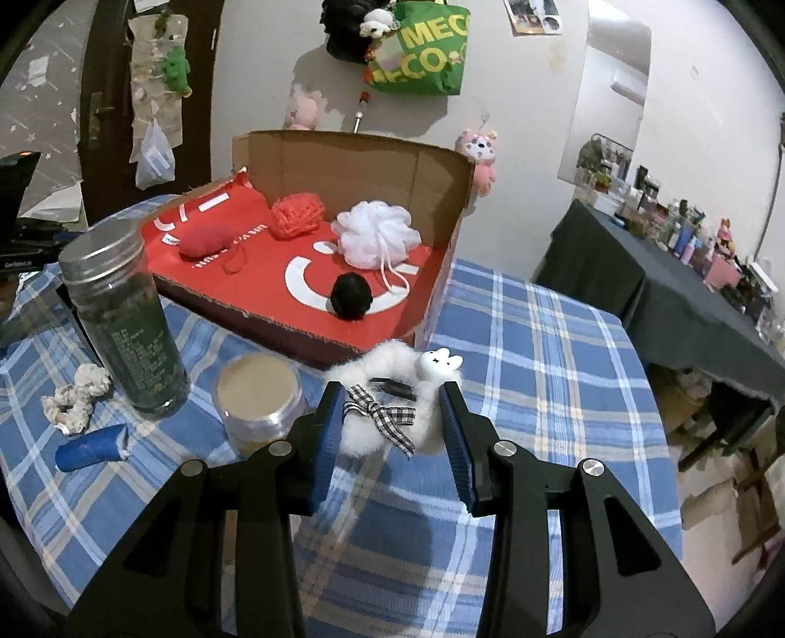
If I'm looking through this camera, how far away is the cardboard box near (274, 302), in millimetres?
The camera is 273 mm from the cardboard box near (274, 302).
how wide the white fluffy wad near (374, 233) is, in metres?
0.092 m wide.
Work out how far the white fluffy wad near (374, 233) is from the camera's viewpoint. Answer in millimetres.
Depth: 329 mm.
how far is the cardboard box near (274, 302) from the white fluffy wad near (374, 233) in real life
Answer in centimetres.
Somewhere around 13.3 cm.
